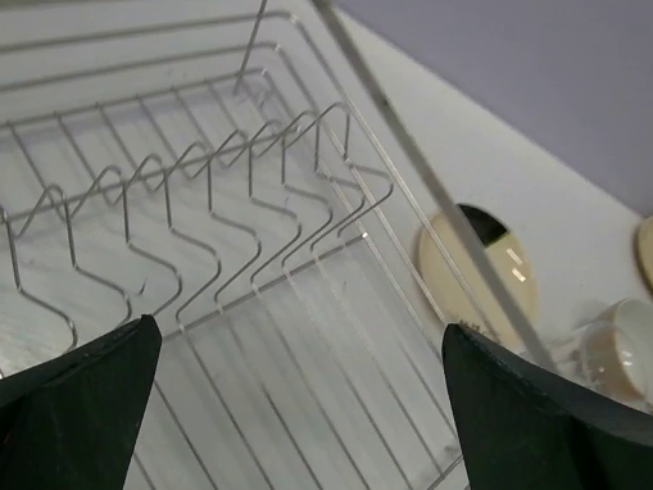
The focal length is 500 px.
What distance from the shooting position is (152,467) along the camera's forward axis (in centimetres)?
30.4

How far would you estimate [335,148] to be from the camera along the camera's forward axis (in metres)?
0.485

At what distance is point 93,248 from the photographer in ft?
1.114

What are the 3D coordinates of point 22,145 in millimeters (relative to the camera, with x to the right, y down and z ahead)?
(-209, -68, 343)

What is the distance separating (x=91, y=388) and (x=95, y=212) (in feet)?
0.903

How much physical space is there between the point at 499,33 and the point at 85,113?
42.6cm

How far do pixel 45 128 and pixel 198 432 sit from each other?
23.9 centimetres

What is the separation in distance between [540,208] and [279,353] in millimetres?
398

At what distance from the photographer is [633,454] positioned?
6.0cm

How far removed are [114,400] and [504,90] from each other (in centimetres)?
59.8

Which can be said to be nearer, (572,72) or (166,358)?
(166,358)

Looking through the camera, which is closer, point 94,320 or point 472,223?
point 94,320

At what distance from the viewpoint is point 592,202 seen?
67.4cm

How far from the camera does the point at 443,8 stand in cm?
54.1

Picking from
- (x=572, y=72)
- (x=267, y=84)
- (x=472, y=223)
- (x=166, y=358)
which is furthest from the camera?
(x=572, y=72)

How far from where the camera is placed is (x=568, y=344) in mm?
536

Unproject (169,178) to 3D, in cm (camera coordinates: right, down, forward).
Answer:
(-12.1, -5.1, 38.9)

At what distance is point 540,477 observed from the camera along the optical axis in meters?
0.083

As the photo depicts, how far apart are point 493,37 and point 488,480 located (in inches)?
21.45

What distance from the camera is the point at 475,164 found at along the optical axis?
1.907ft

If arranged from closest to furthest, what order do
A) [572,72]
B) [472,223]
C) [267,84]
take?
[267,84]
[472,223]
[572,72]

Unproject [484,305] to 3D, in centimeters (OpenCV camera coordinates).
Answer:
(15.5, 6.0, 49.3)

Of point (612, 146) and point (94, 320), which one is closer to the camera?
point (94, 320)
